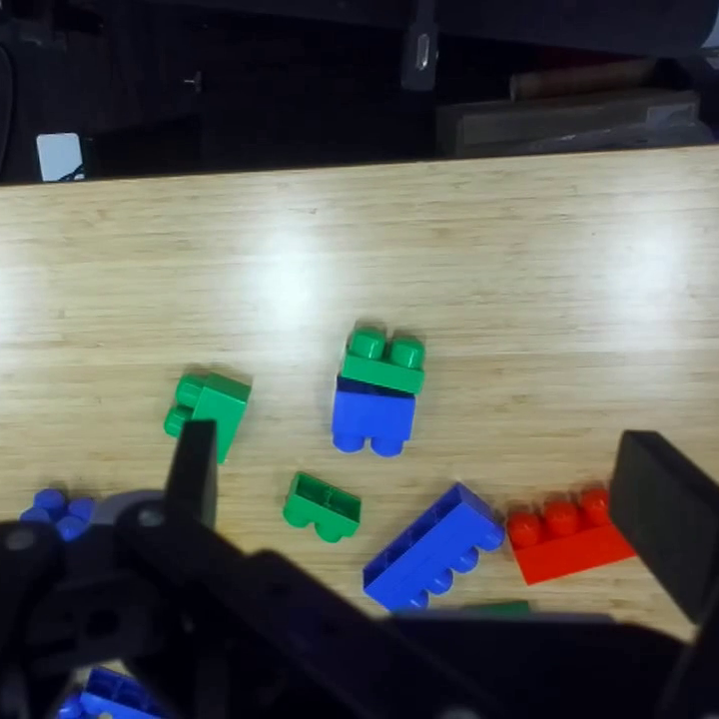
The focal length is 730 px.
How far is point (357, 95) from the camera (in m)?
1.416
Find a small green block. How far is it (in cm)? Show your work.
Location: (211, 397)
Opposite edges: (176, 402), (238, 425)
Apparent size = sqrt((238 - 176)^2 + (425 - 402)^2) = 66 px
True size ≈ 5.5 cm
Depth = focal length * true size / apparent size = 730 * 5.5 / 66 = 60.8 cm
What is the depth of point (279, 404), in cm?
62.6
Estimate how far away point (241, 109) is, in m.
1.446
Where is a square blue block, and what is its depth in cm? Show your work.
Location: (454, 530)
Opposite edges: (380, 603), (487, 505)
Apparent size = sqrt((487 - 380)^2 + (603 - 505)^2) = 145 px
True size ≈ 13.3 cm
Depth = focal length * true size / apparent size = 730 * 13.3 / 145 = 67.0 cm
